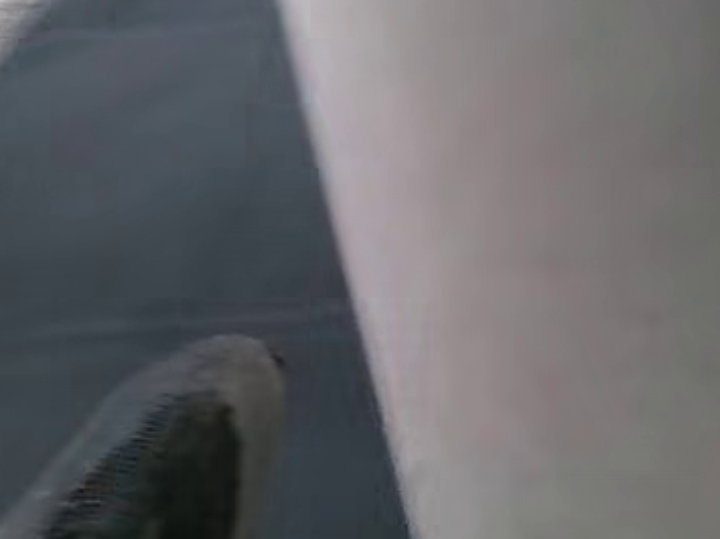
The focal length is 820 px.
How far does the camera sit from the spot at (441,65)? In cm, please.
The camera is 4.1cm from the spot at (441,65).
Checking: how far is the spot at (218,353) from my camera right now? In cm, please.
Looks like 10.9cm.
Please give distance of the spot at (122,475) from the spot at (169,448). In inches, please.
Approximately 0.2in.
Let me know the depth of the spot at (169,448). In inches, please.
Estimated at 2.8in.
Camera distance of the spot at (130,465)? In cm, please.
I'd say 6.9cm.
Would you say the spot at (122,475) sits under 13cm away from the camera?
Yes
